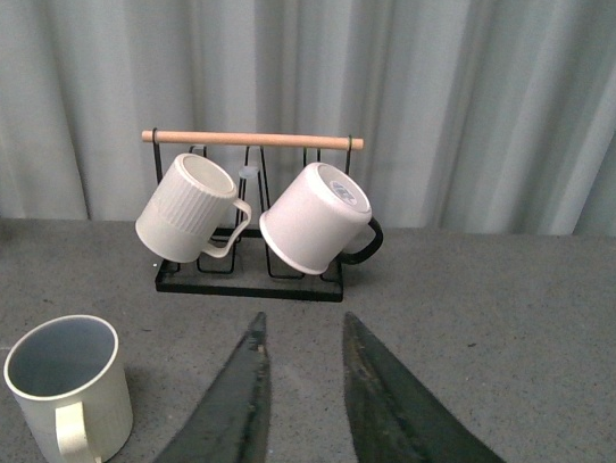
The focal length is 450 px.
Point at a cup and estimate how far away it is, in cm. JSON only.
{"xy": [64, 370], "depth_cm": 37.6}
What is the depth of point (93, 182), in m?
0.69
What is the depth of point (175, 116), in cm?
61.4
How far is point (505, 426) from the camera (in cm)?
39.4
